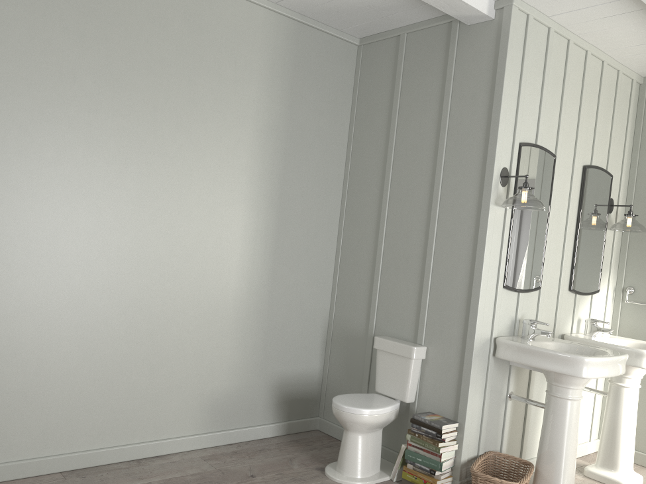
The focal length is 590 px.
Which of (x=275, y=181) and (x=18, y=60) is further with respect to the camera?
(x=275, y=181)

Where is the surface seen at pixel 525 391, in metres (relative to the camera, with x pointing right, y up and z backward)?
(1.25, -0.93, -3.72)

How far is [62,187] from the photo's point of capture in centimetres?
287

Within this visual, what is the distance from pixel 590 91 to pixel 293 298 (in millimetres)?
2375

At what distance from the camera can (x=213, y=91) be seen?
3.41 metres

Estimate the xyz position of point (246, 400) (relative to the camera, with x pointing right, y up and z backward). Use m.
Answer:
(-0.49, -1.02, -3.73)

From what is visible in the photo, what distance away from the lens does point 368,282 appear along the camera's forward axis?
3.93m

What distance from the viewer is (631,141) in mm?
4470

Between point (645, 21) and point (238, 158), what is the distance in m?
2.47

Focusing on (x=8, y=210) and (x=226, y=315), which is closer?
(x=8, y=210)

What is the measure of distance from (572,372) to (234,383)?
1.93 meters

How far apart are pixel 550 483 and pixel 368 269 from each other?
1625mm

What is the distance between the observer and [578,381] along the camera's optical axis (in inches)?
127

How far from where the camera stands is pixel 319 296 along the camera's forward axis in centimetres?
409

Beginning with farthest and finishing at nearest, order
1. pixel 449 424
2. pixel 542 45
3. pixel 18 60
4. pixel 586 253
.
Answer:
1. pixel 586 253
2. pixel 542 45
3. pixel 449 424
4. pixel 18 60

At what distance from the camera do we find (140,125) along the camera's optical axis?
3.12 m

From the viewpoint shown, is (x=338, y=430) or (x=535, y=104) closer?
(x=535, y=104)

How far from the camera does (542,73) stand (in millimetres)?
3567

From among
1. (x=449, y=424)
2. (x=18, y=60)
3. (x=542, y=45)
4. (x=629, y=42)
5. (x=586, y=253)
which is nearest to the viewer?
(x=18, y=60)

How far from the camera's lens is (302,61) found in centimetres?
384

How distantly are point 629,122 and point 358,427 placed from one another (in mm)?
2971

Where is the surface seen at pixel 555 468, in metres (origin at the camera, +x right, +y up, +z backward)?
(1.27, -1.24, -3.27)

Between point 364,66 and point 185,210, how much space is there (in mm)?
1684
